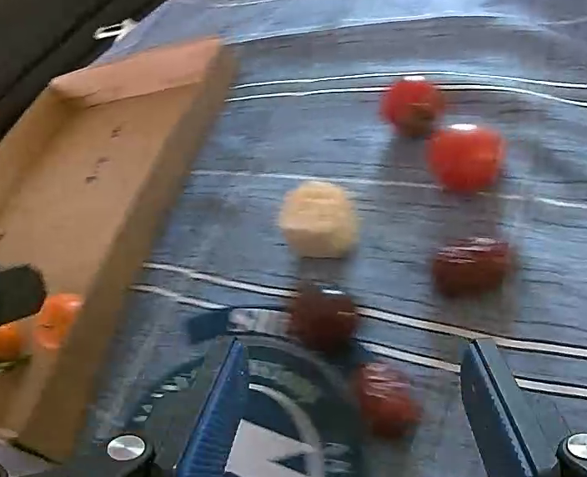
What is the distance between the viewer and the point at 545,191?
0.21 metres

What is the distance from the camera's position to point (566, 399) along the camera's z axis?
0.15 metres

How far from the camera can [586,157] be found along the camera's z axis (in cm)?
20.8

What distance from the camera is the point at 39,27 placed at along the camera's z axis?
3.544 ft

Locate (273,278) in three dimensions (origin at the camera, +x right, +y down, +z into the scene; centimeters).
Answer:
(-0.9, 1.9, 24.0)

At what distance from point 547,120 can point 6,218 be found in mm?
398

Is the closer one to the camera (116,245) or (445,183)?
(445,183)

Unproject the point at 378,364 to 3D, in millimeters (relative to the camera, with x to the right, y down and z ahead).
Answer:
(32, 49, 192)

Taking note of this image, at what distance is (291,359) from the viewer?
0.21 metres

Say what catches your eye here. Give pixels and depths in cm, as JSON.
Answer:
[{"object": "dark red fruit", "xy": [386, 398], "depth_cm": 16.7}]

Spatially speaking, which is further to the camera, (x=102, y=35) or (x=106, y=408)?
(x=102, y=35)

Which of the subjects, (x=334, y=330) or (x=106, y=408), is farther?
(x=106, y=408)

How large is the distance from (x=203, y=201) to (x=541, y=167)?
0.19 meters

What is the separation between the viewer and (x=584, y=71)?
239mm

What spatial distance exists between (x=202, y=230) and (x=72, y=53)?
3.512 ft

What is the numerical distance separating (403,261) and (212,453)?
14.6cm

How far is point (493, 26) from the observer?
28.8cm

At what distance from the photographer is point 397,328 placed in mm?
199
